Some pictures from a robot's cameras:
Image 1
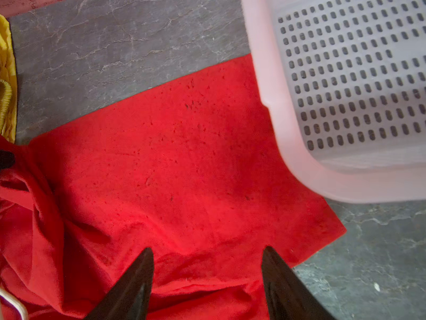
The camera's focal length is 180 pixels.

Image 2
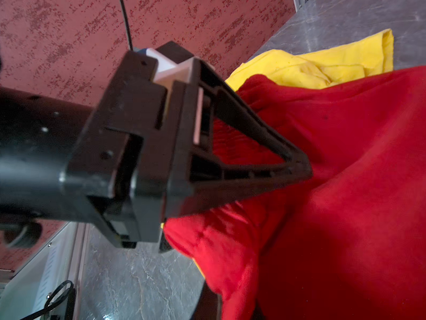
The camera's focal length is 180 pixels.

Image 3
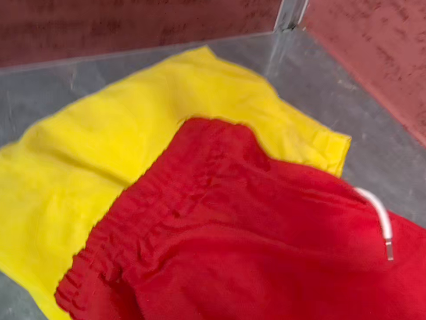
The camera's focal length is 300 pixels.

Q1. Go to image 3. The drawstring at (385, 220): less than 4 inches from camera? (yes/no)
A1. No.

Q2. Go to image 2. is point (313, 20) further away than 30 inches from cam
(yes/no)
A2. No.

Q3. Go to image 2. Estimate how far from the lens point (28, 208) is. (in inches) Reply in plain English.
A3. Depth: 2.9 inches.

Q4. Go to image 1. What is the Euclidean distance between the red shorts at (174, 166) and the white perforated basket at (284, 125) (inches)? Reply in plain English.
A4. It comes to 5.7 inches.

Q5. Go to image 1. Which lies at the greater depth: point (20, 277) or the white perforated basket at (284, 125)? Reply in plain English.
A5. Point (20, 277) is more distant.

